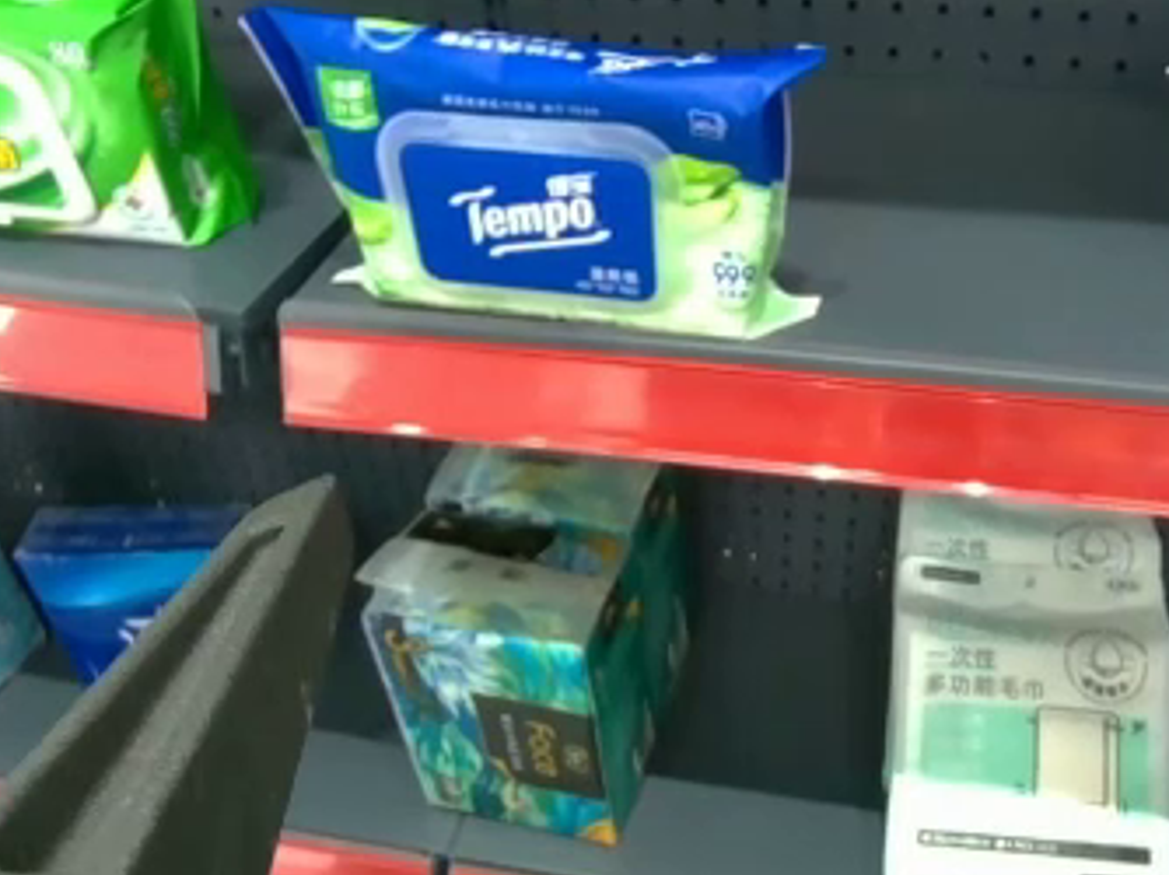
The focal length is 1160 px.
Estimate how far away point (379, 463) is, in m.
0.808
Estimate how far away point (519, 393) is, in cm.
45.0
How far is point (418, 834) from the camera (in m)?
0.723
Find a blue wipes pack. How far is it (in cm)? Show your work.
Pixel: (554, 169)
Endpoints: (517, 313), (537, 40)
Size in the image = sqrt((537 - 517)^2 + (313 - 40)^2) = 274 px
Actual size ≈ 9.8 cm
Depth = focal length * actual size / size in the image = 1160 * 9.8 / 274 = 41.5 cm
